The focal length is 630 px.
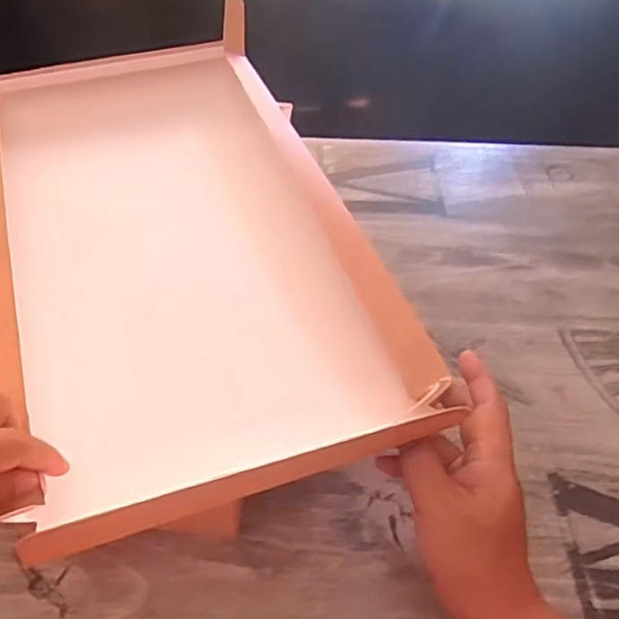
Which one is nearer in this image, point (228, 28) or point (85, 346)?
point (85, 346)

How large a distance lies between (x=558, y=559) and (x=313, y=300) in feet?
0.803

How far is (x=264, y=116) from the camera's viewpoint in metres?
0.633

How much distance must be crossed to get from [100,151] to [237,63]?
0.218m

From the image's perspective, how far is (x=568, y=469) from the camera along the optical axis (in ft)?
1.668

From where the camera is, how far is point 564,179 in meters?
0.749

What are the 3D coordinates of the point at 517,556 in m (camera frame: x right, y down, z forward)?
(0.114, 0.136, 0.374)

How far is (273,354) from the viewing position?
1.631ft

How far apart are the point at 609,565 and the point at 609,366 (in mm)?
176

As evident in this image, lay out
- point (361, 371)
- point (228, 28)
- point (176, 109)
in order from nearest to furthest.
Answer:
1. point (361, 371)
2. point (176, 109)
3. point (228, 28)

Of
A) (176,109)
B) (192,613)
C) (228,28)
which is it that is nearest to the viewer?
(192,613)

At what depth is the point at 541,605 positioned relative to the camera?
0.365m

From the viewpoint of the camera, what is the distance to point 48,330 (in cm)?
46.9

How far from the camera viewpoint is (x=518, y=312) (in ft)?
2.007

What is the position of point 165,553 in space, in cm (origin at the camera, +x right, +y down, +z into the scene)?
(-10.1, 16.8, 43.9)

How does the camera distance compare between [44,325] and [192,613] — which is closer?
[192,613]

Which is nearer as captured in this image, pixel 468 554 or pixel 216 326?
pixel 468 554

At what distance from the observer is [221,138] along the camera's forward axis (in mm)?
607

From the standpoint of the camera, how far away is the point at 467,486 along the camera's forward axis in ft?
1.279

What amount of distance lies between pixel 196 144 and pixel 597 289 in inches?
16.15

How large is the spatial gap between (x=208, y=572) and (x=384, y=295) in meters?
0.232

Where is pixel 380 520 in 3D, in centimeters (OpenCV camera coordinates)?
(4.9, 15.0, 46.8)

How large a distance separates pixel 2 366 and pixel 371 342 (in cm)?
26.2
